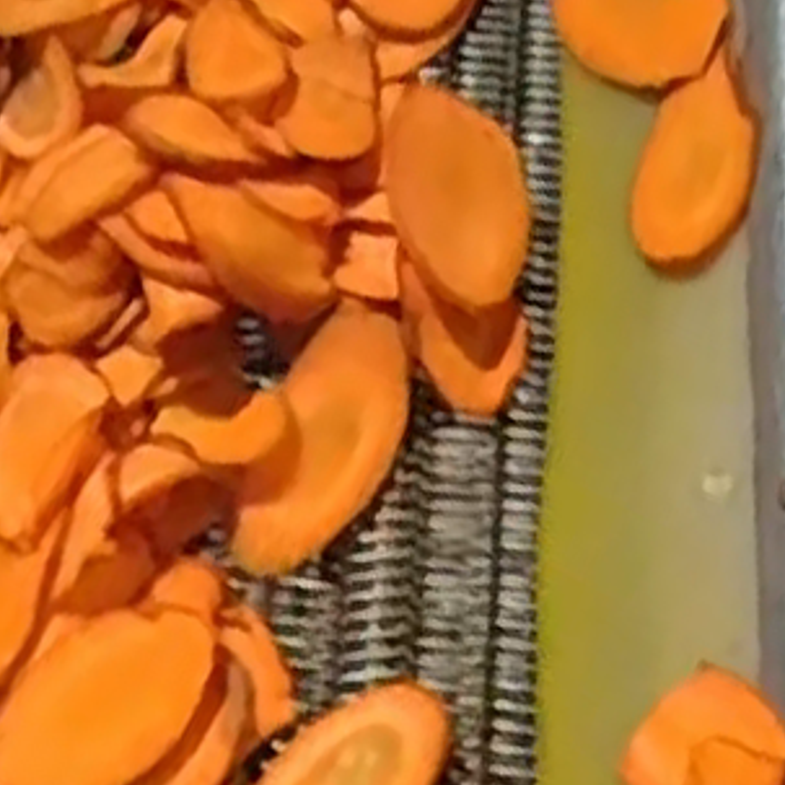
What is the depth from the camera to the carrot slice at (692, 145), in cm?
43.3
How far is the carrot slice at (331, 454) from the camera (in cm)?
44.1
